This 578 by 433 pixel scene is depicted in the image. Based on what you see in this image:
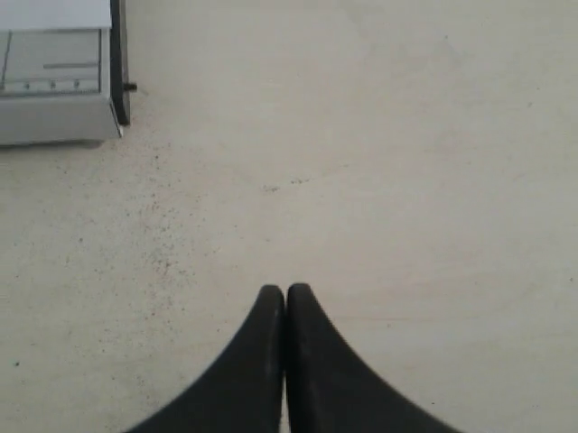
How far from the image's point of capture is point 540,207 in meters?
0.245

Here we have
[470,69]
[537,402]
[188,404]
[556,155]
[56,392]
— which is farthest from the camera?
[470,69]

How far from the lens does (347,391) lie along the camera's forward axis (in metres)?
0.070

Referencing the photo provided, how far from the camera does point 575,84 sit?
299 mm

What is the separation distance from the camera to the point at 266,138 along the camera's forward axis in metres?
0.245

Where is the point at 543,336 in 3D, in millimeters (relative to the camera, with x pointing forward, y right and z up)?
(209, 119, -64)

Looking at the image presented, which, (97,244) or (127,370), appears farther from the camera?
(97,244)

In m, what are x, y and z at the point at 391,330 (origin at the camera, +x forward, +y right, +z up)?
(0.201, 0.047, -0.060)

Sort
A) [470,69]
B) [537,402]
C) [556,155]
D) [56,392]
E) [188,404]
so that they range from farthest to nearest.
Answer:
[470,69] → [556,155] → [537,402] → [56,392] → [188,404]

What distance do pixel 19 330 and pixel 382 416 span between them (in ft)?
0.562

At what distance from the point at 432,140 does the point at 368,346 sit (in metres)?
0.127

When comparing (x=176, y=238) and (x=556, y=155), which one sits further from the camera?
(x=556, y=155)

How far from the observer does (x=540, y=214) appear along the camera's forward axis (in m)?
0.243

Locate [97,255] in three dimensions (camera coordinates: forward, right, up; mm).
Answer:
(201, -85, -26)

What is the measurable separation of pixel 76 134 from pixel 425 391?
0.198 m

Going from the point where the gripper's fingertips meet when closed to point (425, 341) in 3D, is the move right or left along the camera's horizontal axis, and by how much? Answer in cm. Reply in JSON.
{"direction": "right", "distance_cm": 6.2}

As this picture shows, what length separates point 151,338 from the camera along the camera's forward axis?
18.6cm

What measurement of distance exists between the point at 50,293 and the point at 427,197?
18.7cm

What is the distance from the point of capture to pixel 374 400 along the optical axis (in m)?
0.067

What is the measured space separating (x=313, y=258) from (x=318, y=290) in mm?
16

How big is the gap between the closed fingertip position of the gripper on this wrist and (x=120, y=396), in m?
0.095

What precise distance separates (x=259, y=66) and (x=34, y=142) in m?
0.130

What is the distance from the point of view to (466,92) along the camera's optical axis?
0.282 m

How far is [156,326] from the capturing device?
7.43 inches

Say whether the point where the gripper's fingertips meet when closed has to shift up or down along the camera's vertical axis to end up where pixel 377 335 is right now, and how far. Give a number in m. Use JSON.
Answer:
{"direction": "down", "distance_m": 0.029}

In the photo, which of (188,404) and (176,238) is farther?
(176,238)

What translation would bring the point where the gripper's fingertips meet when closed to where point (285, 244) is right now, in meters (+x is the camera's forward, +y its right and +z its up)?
(0.095, 0.000, 0.009)
